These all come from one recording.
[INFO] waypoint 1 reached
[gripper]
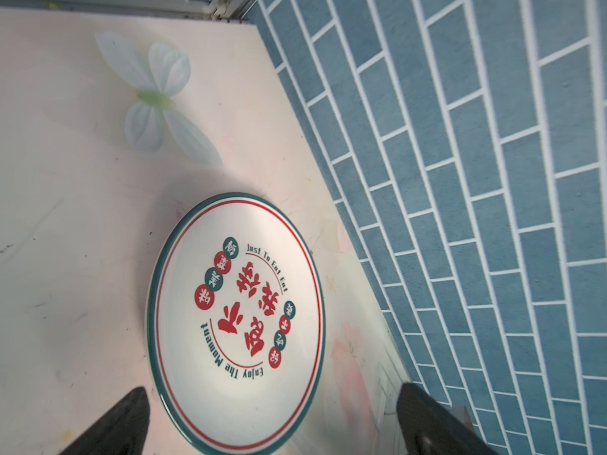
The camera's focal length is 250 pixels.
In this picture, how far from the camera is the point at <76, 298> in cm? 12.6 cm from the camera.
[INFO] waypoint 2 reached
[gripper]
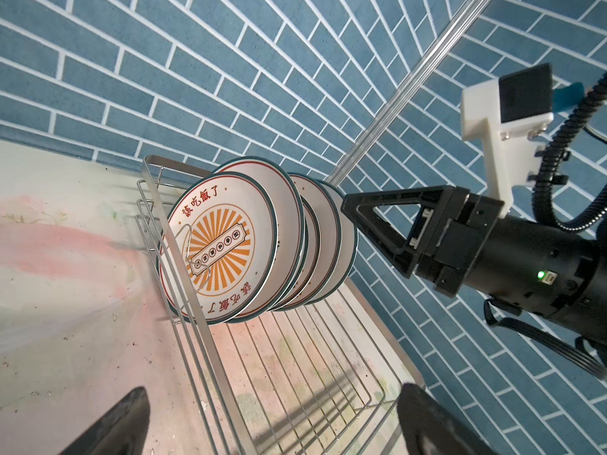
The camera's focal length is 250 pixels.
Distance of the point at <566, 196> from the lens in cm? That's 58.5 cm.
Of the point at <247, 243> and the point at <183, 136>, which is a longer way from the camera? It would be the point at <183, 136>.
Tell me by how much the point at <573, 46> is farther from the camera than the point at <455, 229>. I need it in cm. That's about 42.4 cm.
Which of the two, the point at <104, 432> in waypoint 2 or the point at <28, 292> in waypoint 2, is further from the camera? The point at <28, 292> in waypoint 2.
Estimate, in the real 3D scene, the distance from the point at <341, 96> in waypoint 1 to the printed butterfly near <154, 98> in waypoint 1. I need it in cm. Around 26.9 cm, point to point.
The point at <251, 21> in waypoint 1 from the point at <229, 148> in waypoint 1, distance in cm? Around 23.7 cm.
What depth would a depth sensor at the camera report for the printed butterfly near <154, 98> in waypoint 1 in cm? The printed butterfly near <154, 98> in waypoint 1 sits about 20.3 cm away.
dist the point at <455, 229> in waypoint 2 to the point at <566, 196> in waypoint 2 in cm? Around 58.0 cm.
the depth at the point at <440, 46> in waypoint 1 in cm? The camera is 33.5 cm from the point at <440, 46> in waypoint 1.
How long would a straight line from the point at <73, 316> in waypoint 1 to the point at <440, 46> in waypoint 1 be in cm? Close to 42.6 cm.
